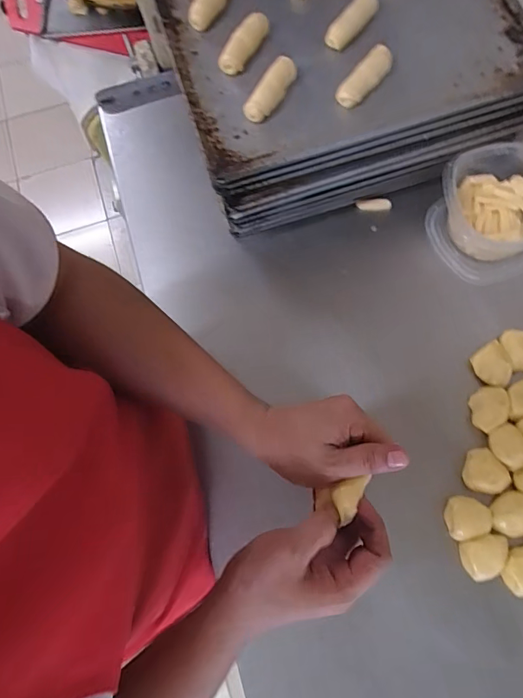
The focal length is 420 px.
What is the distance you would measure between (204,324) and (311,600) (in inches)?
16.21

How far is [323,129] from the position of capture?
50.6cm

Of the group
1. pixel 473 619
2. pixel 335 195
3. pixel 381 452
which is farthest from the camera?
pixel 335 195

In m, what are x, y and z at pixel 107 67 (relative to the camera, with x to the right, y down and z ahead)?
(-0.313, -0.588, 0.895)

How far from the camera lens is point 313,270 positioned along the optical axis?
0.634 metres

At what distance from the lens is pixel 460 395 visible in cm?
57.2

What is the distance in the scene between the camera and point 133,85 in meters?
0.754

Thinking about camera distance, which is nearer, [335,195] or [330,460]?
[330,460]

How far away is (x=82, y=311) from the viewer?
1.163 ft

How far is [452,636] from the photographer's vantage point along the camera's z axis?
0.470m

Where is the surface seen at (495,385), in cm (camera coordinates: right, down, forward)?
(32.0, 4.7, 54.5)

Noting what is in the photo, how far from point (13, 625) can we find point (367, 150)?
21.80 inches

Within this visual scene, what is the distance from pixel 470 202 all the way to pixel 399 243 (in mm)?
116

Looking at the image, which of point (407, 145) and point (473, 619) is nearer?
point (473, 619)

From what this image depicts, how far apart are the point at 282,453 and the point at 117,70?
35.95 inches

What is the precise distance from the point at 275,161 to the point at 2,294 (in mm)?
330

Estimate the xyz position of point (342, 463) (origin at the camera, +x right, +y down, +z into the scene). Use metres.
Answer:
(0.069, 0.092, 0.340)

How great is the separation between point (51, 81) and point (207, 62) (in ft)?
2.285

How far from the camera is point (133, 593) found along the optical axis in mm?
297

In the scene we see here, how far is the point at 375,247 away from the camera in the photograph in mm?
634

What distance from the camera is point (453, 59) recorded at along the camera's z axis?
0.521 m

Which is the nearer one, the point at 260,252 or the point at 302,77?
the point at 302,77

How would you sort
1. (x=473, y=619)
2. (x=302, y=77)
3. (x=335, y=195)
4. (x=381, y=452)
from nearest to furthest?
(x=381, y=452), (x=473, y=619), (x=302, y=77), (x=335, y=195)
